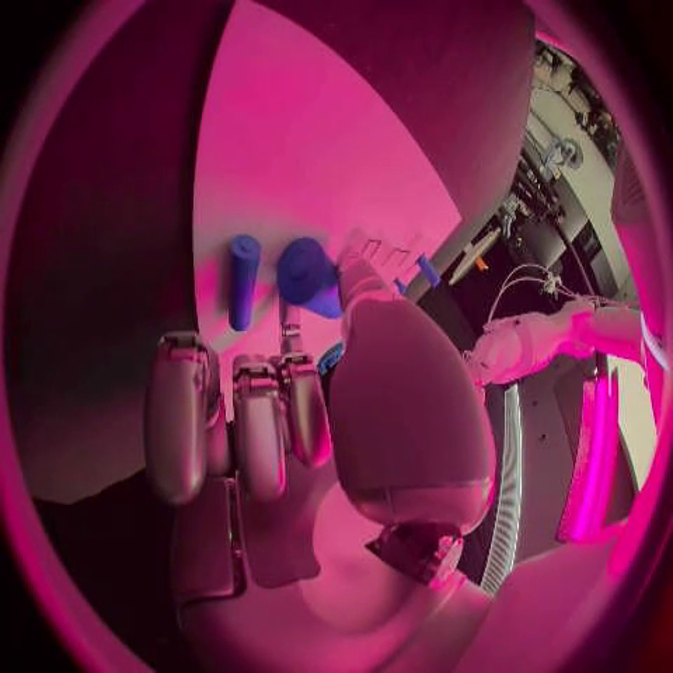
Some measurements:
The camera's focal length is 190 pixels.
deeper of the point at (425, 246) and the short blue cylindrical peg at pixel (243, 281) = the point at (425, 246)
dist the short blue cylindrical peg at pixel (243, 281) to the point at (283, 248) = 3 centimeters
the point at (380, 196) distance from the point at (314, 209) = 6 centimeters
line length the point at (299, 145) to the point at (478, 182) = 30 centimeters
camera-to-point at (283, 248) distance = 11 centimeters
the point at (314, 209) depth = 10 centimeters
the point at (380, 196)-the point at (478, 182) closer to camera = the point at (380, 196)
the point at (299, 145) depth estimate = 6 centimeters
